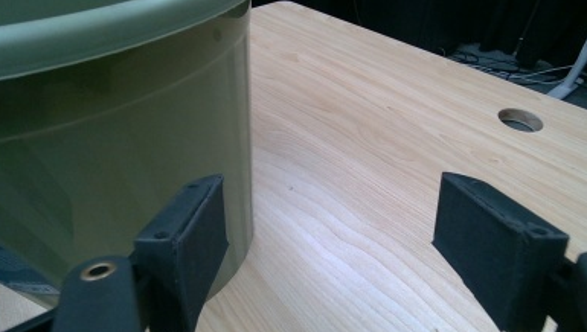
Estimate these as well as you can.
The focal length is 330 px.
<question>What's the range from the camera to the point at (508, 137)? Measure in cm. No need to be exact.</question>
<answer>36</answer>
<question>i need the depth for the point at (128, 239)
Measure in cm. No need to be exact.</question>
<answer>14</answer>
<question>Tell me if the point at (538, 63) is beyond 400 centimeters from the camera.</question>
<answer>no</answer>
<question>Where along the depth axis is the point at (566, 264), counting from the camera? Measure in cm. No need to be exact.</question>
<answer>6</answer>
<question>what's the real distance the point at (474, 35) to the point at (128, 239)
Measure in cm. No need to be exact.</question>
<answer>238</answer>
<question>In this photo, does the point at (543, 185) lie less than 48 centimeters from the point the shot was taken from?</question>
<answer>yes</answer>
